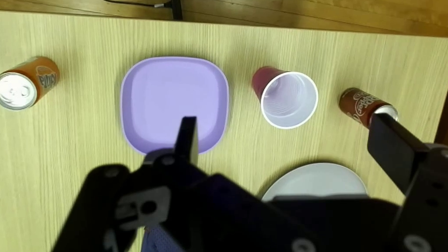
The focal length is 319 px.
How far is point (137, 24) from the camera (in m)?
0.529
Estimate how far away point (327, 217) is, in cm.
8.6
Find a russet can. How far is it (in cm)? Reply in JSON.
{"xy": [362, 104], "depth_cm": 57.4}
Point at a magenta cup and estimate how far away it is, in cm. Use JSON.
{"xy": [285, 99], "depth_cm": 56.6}
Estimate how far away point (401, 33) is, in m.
1.421
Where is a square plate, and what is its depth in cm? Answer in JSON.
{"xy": [173, 96], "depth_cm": 57.3}
